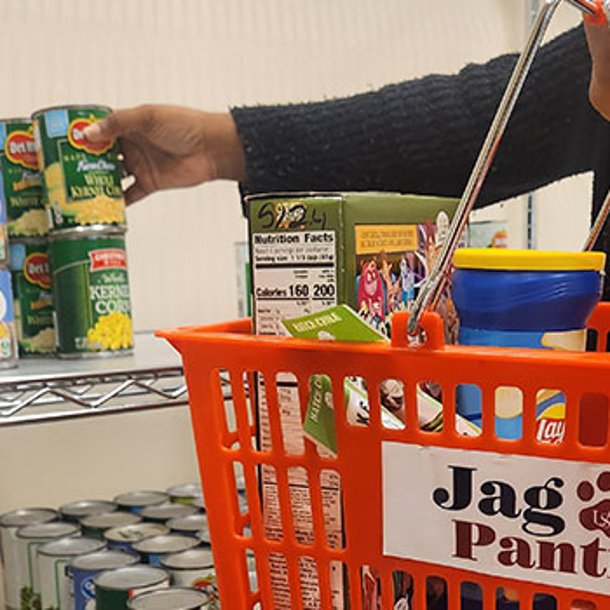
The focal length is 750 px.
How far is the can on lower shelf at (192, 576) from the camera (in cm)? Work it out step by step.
Endpoints: (161, 565), (214, 565)
Actual size: about 5.7 cm
Apparent size = 214 - 161 = 53 px
Depth = focal length * actual size / apparent size = 750 * 5.7 / 53 = 80.7 cm
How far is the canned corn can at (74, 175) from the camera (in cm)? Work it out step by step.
Endpoints: (71, 105), (91, 227)
Actual size: about 13.1 cm
Apparent size = sqrt((91 - 71)^2 + (227 - 105)^2) = 124 px
Depth = focal length * actual size / apparent size = 750 * 13.1 / 124 = 79.2 cm
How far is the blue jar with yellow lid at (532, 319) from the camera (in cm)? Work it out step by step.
Endpoints: (542, 250), (543, 442)
Actual size: about 9.0 cm
Apparent size = sqrt((543 - 542)^2 + (442 - 250)^2) = 192 px
Depth = focal length * actual size / apparent size = 750 * 9.0 / 192 = 35.2 cm
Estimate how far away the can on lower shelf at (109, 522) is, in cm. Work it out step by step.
Endpoints: (80, 531), (139, 516)
Actual size: about 7.7 cm
Apparent size = sqrt((139 - 80)^2 + (531 - 516)^2) = 61 px
Depth = focal length * actual size / apparent size = 750 * 7.7 / 61 = 94.7 cm
